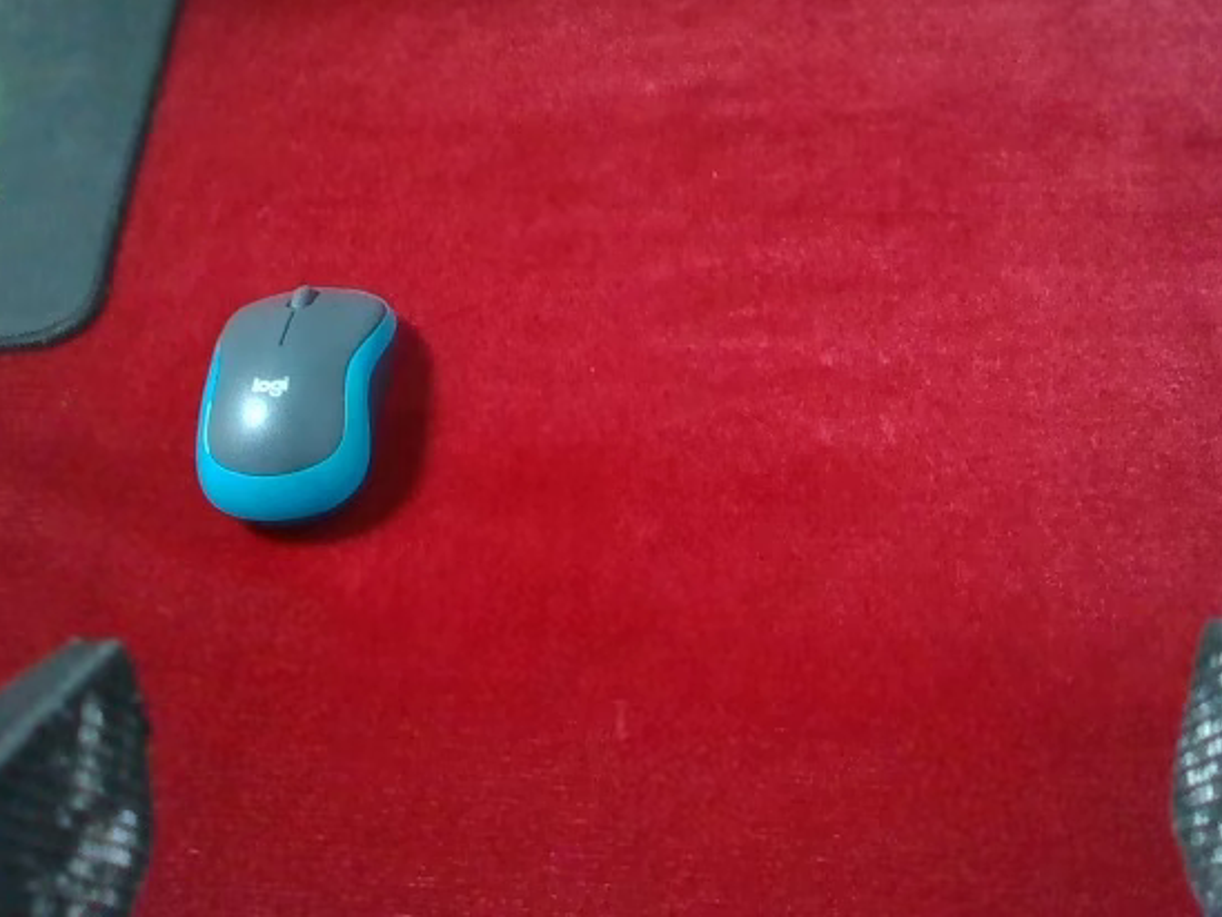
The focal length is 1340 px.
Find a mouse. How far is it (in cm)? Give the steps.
Position in the image: (297, 372)
Endpoints: (206, 387), (370, 419)
Apparent span = √((370 - 206)² + (419 - 387)²) = 167 px
True span ≈ 5.4 cm
Distance = focal length · true span / apparent span = 1340 · 5.4 / 167 = 43.3 cm
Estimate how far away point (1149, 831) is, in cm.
34.5
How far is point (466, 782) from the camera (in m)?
0.37
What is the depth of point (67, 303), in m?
0.50
